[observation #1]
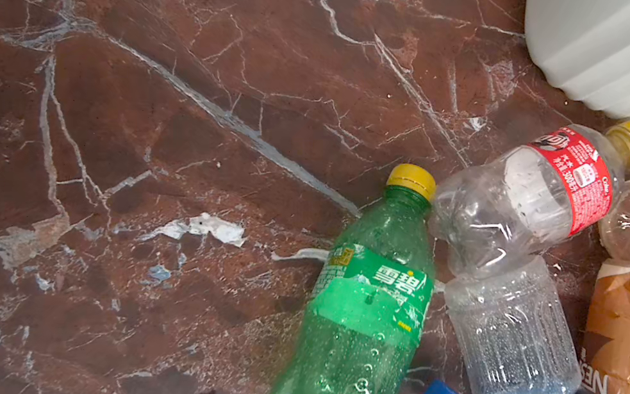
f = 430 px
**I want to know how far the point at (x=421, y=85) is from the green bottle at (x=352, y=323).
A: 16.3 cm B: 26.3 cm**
A: 16.3 cm

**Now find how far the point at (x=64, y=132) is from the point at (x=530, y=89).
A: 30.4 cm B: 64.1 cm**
A: 30.4 cm

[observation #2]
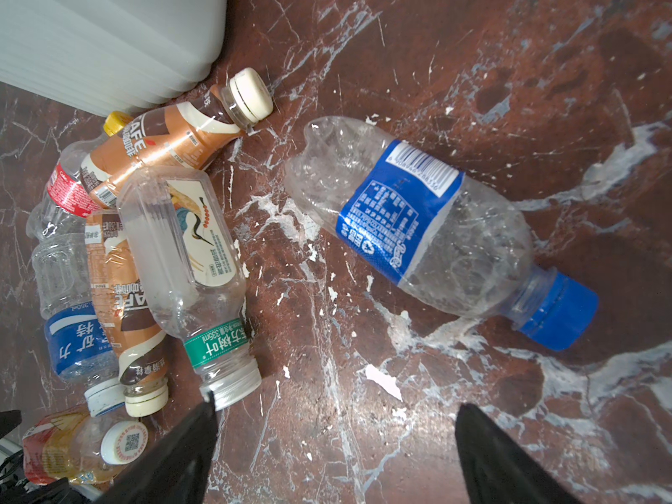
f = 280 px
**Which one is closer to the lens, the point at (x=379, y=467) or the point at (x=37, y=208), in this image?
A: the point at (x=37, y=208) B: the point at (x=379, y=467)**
B: the point at (x=379, y=467)

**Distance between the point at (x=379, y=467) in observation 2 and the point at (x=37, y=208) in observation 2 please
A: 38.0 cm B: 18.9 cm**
A: 38.0 cm

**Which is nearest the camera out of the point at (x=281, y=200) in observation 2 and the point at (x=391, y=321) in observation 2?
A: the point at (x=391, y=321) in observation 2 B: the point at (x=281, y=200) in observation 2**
A: the point at (x=391, y=321) in observation 2

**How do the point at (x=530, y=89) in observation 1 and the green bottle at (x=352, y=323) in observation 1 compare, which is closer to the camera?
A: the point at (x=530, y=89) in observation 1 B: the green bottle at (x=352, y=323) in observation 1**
B: the green bottle at (x=352, y=323) in observation 1

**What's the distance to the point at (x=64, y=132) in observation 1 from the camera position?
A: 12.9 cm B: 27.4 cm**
B: 27.4 cm

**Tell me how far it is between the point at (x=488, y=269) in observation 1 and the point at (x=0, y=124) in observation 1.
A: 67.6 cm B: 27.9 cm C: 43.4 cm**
B: 27.9 cm

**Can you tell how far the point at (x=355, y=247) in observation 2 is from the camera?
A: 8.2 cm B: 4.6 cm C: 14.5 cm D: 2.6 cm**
C: 14.5 cm

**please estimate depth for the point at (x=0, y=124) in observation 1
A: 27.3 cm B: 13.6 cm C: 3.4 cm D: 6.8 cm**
A: 27.3 cm

